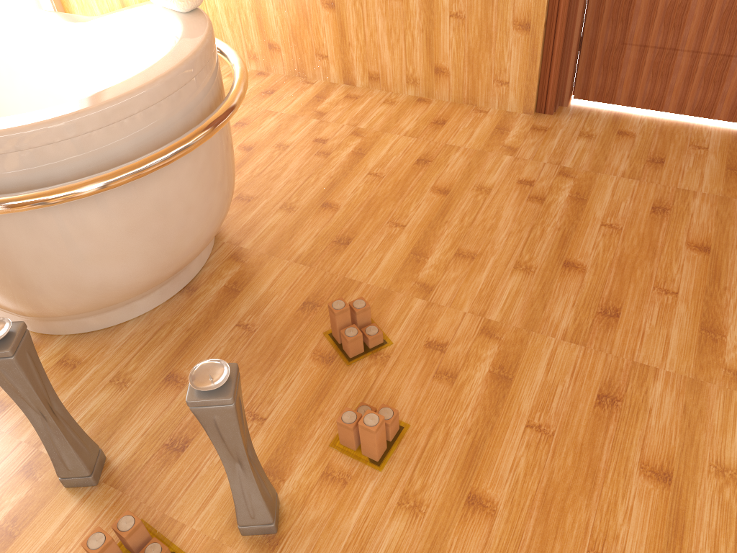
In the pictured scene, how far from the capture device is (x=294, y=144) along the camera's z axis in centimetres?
254

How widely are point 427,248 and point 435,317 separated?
0.31m

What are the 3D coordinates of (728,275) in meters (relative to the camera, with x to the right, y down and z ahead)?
(1.03, 0.00, 1.83)

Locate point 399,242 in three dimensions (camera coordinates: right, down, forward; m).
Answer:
(0.10, -0.11, 2.04)

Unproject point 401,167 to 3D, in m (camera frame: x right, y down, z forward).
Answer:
(0.12, -0.40, 2.36)

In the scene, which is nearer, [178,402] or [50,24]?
[178,402]

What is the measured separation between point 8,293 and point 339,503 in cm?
97

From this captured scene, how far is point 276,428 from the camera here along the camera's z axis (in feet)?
5.04

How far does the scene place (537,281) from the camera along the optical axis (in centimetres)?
186

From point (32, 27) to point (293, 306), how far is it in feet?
4.22

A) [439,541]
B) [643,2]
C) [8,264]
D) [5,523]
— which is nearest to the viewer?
[439,541]

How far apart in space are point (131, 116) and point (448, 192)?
45.4 inches

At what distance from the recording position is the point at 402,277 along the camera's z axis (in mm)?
1909

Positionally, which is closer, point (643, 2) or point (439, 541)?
point (439, 541)

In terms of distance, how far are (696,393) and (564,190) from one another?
2.89 feet

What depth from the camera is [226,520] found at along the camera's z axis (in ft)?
4.48

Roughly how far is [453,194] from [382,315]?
2.07 ft

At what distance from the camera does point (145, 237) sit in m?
1.58

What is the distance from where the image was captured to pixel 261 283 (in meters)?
1.93

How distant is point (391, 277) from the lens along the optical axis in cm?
191

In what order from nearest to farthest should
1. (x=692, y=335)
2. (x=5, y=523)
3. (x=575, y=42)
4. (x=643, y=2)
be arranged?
1. (x=5, y=523)
2. (x=692, y=335)
3. (x=643, y=2)
4. (x=575, y=42)

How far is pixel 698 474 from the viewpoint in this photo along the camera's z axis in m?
1.38

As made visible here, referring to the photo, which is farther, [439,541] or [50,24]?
[50,24]
